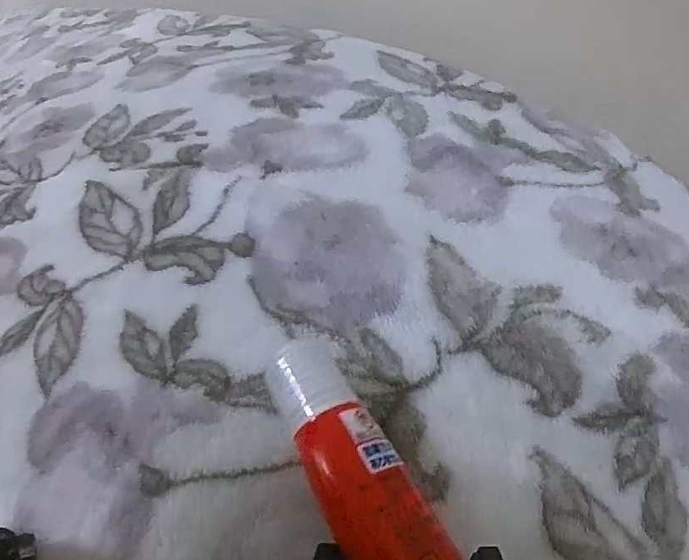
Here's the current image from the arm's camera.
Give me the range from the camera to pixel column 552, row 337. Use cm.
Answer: 15.5 cm, roughly.
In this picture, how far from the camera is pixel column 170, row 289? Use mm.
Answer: 176 mm from the camera.
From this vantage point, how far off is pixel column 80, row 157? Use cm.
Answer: About 24.0 cm from the camera.
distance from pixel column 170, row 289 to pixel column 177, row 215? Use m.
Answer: 0.041 m or so.
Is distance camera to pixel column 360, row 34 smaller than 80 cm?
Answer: yes
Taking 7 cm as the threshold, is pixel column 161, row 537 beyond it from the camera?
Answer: yes
